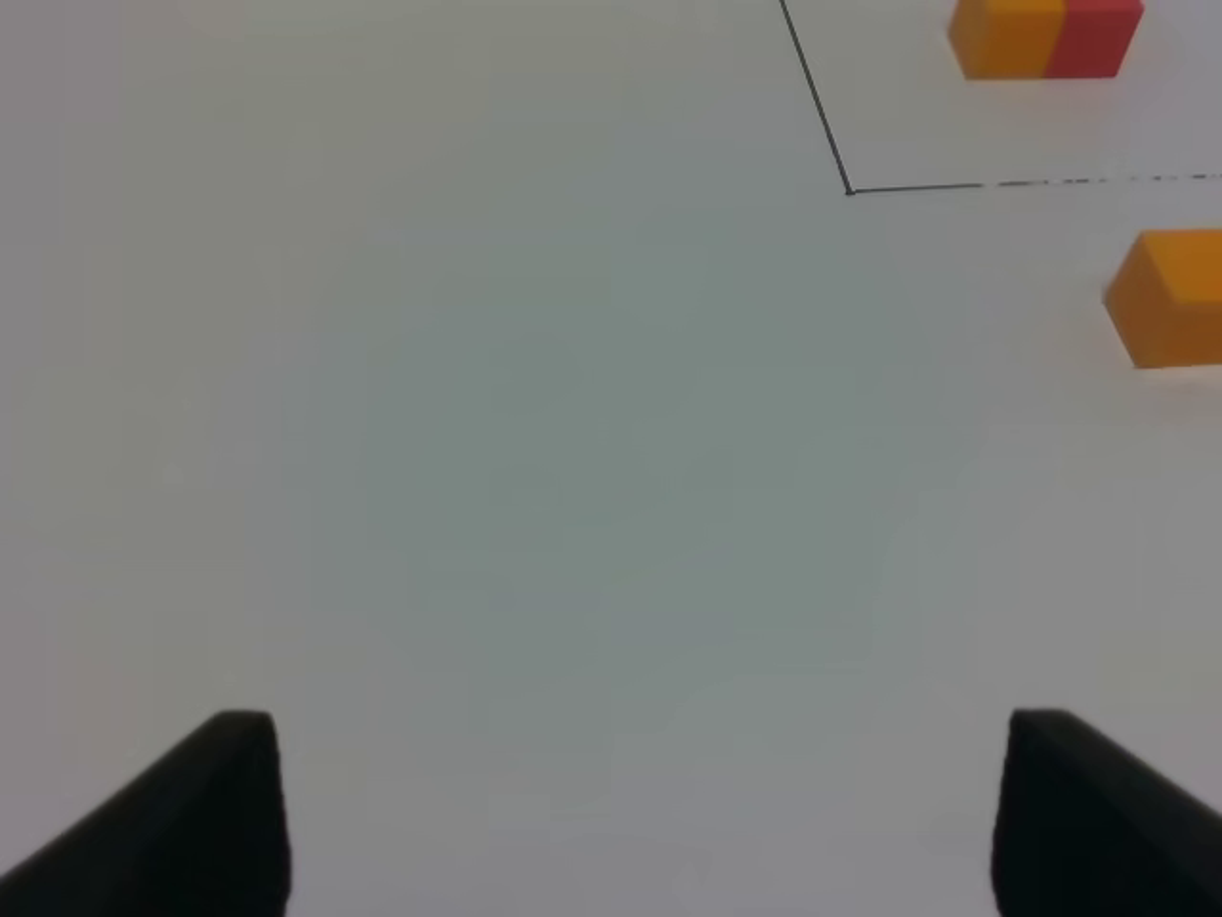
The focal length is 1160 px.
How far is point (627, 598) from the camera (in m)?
0.39
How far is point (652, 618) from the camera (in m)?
0.39
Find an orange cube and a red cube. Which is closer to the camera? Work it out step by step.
Orange cube: at (1165, 295), depth ~ 43.7 cm
Red cube: at (1096, 33), depth ~ 55.7 cm
Depths: 43.7 < 55.7
Closer: orange cube
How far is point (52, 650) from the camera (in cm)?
37.3
